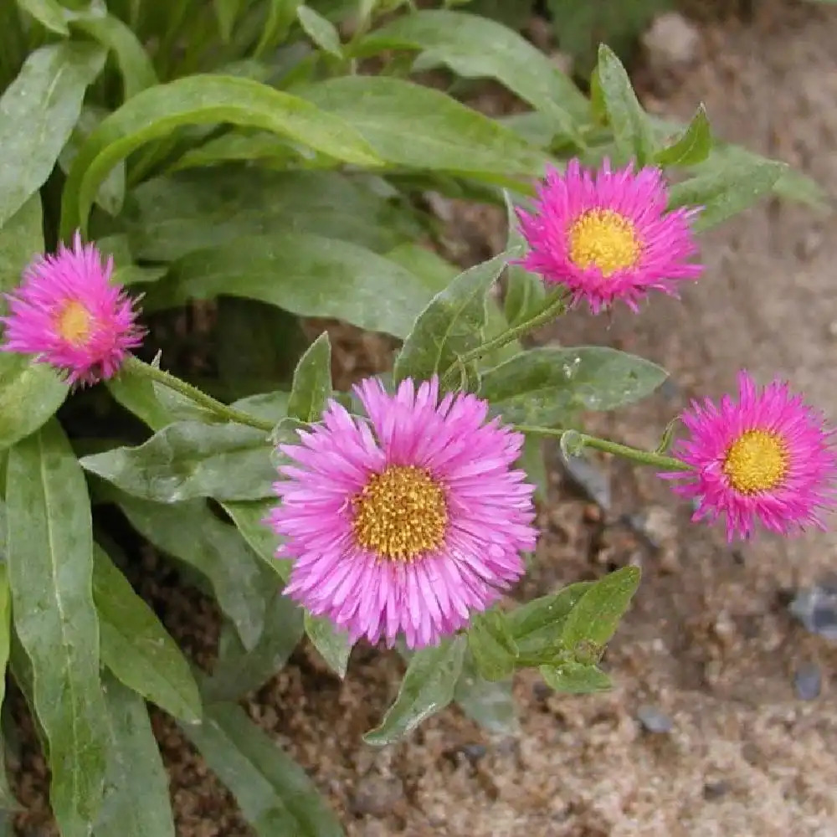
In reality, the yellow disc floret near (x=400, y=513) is 0.015 metres wide.
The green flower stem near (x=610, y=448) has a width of 0.002 metres.
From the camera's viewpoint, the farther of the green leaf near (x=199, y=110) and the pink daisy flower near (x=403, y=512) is the green leaf.
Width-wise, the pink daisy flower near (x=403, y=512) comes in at 0.039 metres.
